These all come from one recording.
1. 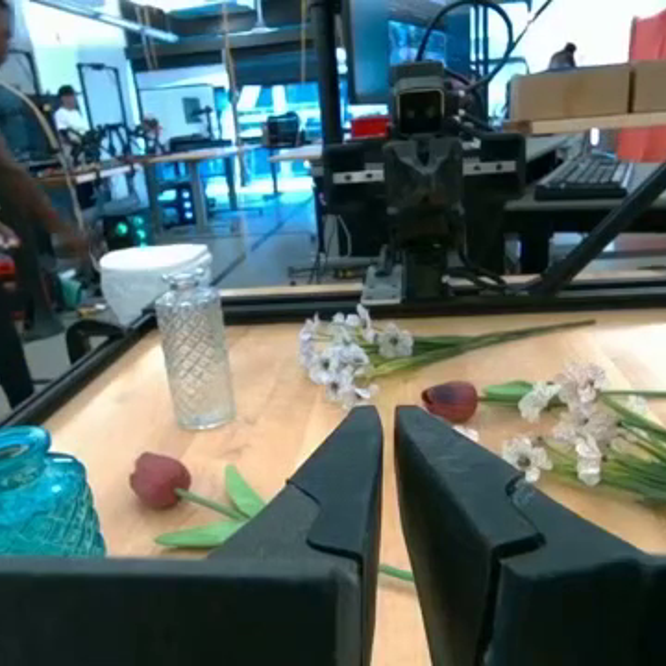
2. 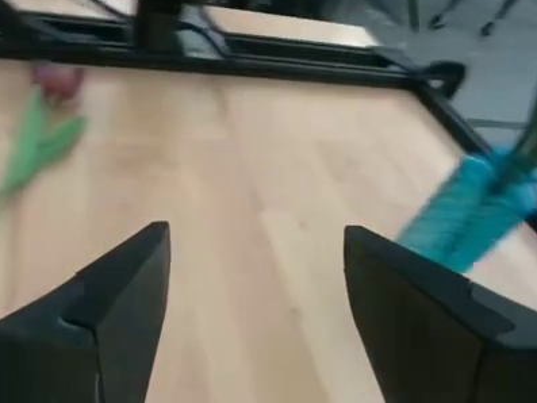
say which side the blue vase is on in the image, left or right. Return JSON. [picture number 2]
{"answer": "right"}
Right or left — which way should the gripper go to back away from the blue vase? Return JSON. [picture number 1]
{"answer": "right"}
